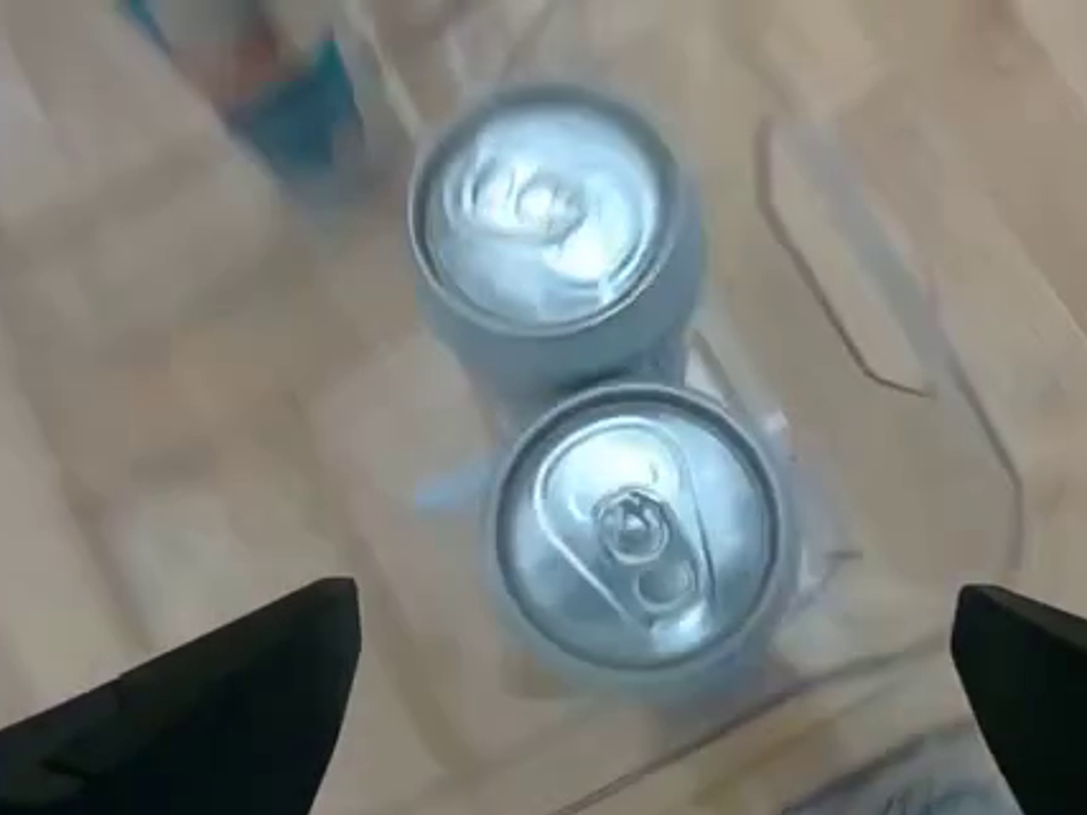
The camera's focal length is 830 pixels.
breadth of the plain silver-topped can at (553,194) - 0.057 m.
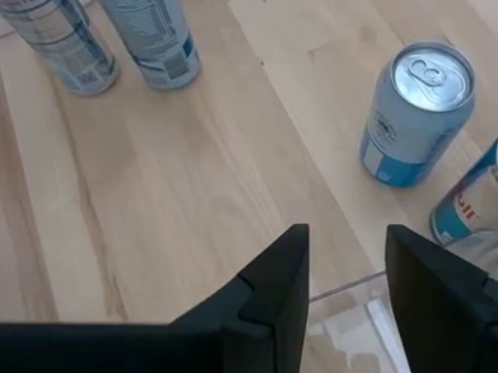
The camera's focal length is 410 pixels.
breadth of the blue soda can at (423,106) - 0.062 m.
